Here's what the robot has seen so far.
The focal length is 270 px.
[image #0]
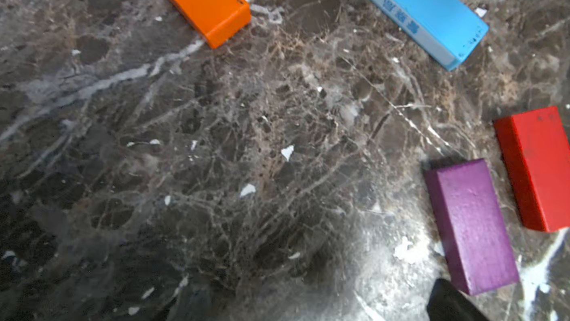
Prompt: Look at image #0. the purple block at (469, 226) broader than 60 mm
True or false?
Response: false

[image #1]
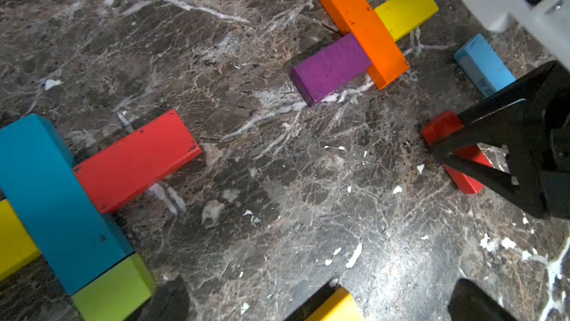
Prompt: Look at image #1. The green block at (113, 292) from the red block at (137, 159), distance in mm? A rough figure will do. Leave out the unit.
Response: 66

